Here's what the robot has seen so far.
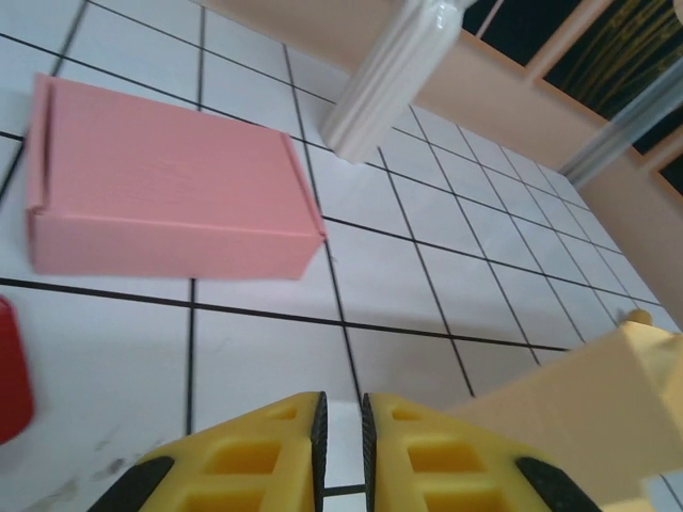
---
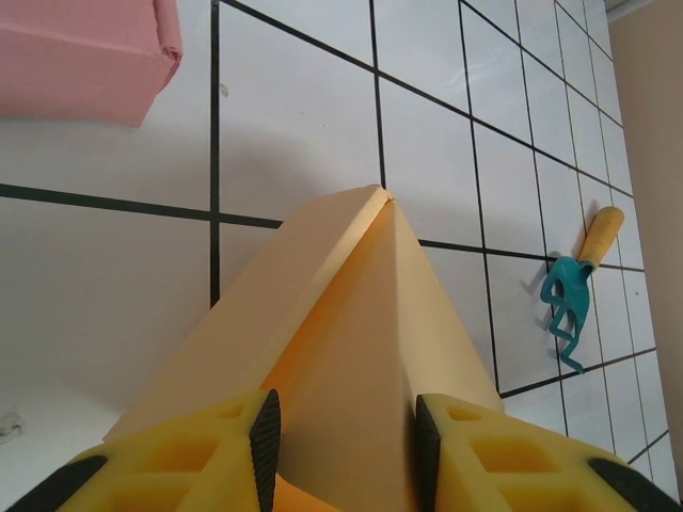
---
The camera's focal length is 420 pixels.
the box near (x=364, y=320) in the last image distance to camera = 104 millimeters.
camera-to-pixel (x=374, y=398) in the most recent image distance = 87 millimeters.
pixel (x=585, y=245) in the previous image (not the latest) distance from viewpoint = 628 millimeters.
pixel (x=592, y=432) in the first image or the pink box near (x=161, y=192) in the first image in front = Pixel (x=592, y=432) in the first image.
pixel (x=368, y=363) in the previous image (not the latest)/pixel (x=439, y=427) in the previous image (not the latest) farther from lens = Pixel (x=368, y=363) in the previous image (not the latest).
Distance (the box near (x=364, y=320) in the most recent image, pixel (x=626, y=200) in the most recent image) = 579 millimeters.
